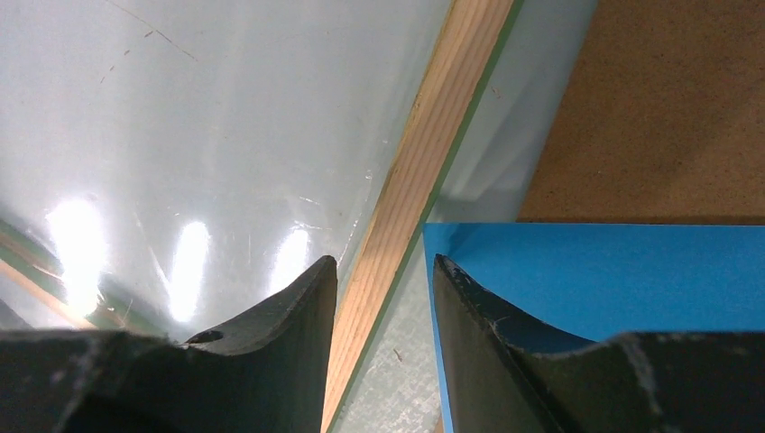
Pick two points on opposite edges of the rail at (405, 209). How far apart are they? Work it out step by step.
Real size ~ 1.9 cm
Opposite edges: (379, 198), (425, 218)
Size in the image = sqrt((425 - 379)**2 + (218 - 198)**2) = 50 px
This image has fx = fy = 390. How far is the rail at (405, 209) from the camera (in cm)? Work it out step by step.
Depth = focal length * real size / size in the image = 390 * 1.9 / 50 = 14.8 cm
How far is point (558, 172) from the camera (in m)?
0.13
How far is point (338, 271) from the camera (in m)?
0.18
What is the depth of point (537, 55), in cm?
12.4
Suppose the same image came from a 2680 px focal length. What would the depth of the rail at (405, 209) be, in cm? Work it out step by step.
Depth = focal length * real size / size in the image = 2680 * 1.9 / 50 = 101.8 cm
